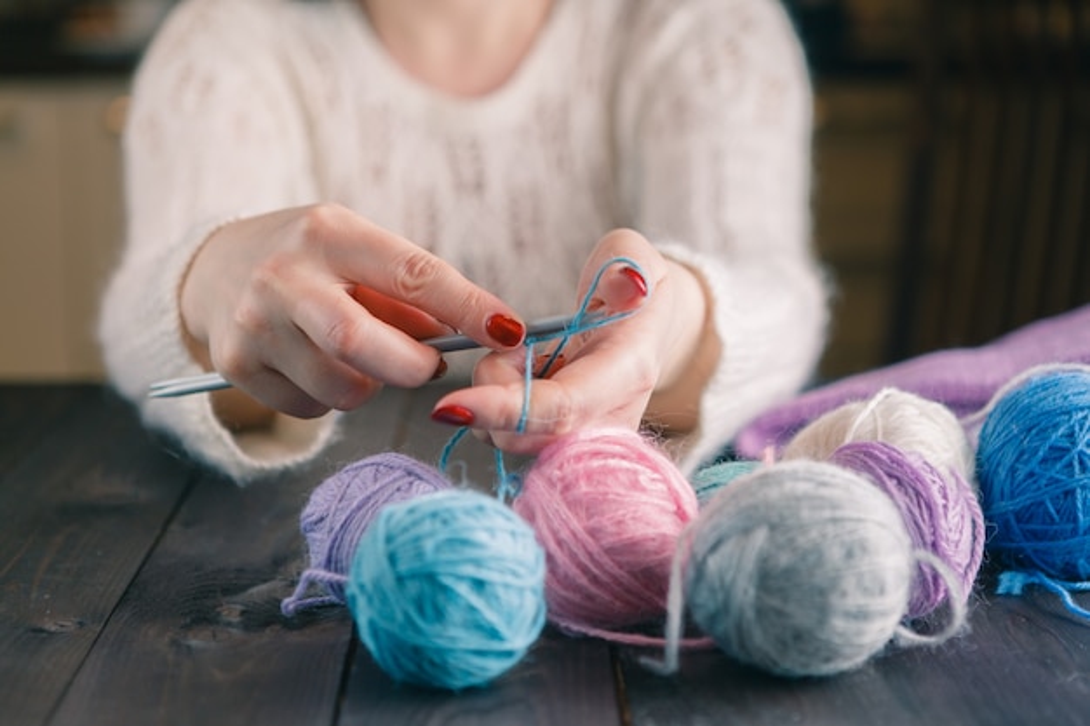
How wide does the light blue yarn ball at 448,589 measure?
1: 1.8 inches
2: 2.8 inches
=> 2
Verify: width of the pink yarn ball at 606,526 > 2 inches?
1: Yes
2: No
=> 1
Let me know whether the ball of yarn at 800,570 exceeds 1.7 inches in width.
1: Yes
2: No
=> 1
